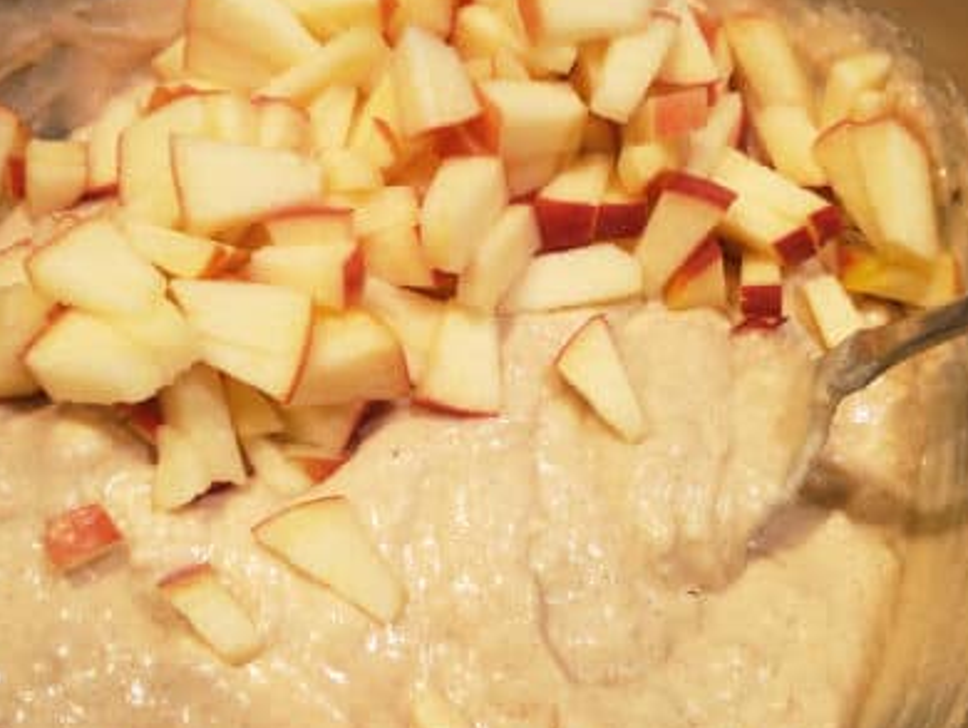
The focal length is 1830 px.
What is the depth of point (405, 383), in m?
0.29
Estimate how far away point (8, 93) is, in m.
0.33
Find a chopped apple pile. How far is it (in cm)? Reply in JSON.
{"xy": [408, 207], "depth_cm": 29.8}
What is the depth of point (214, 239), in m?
0.29
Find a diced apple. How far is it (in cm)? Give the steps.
Location: (336, 555)
Opposite edges: (279, 513), (403, 607)
Apparent size = sqrt((403 - 279)^2 + (607 - 513)^2) = 156 px
Physical size: about 2.4 cm
Depth = focal length * physical size / apparent size = 1830 * 2.4 / 156 = 28.2 cm
